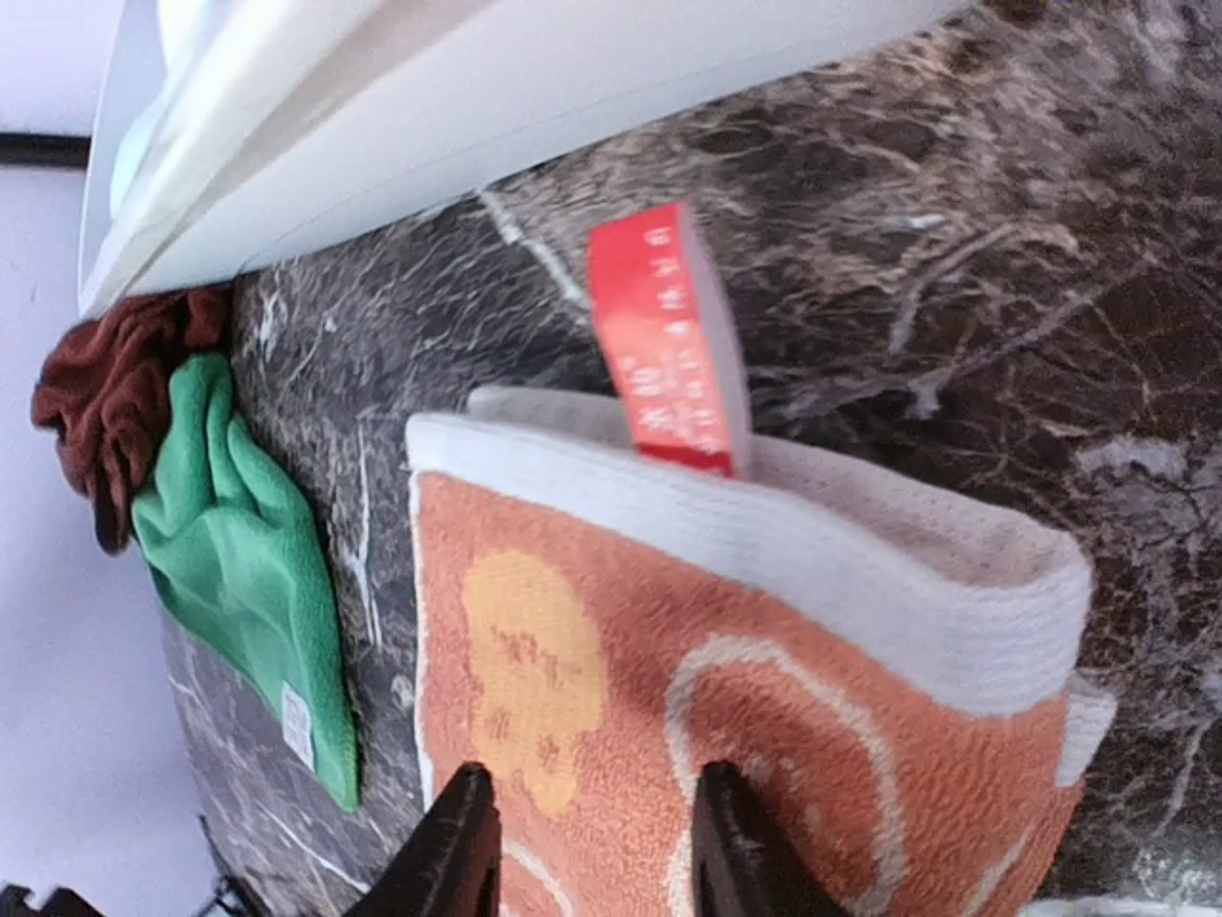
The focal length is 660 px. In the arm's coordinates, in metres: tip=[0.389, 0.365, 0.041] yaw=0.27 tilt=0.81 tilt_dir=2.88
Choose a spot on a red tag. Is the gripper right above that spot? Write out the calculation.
Red tag: pixel (665, 346)
Spot straight below the gripper: (645, 762)
Error right in the image ≈ 0.011 m
Error up in the image ≈ 0.067 m
Image right, in the arm's axes = (cos(yaw), sin(yaw)) = (cos(0.27), sin(0.27)) = (0.964, 0.267)
Image up, in the arm's axes = (-sin(yaw), cos(yaw)) = (-0.267, 0.964)
Move = error right × image right + error up × image up = 0.011 × (0.964, 0.267) + 0.067 × (-0.267, 0.964) = (-0.007, 0.068) m
Goal = tip + move = (0.389, 0.365) + (-0.007, 0.068) = (0.382, 0.433) m
Length of the move = √((-0.007)² + 0.068²) = 0.068 m
Lined up (within 0.02 m)? 0.068 ≥ 0.02, so no
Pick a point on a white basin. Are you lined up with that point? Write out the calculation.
White basin: pixel (478, 115)
Spot straight below the gripper: (645, 762)
Error right in the image ≈ -0.007 m
Error up in the image ≈ 0.101 m
Image right, in the arm's axes = (cos(yaw), sin(yaw)) = (cos(0.27), sin(0.27)) = (0.964, 0.267)
Image up, in the arm's axes = (-sin(yaw), cos(yaw)) = (-0.267, 0.964)
Move = error right × image right + error up × image up = -0.007 × (0.964, 0.267) + 0.101 × (-0.267, 0.964) = (-0.034, 0.095) m
Goal = tip + move = (0.389, 0.365) + (-0.034, 0.095) = (0.355, 0.460) m
Length of the move = √((-0.034)² + 0.095²) = 0.101 m
Lined up (within 0.02 m)? 0.101 ≥ 0.02, so no
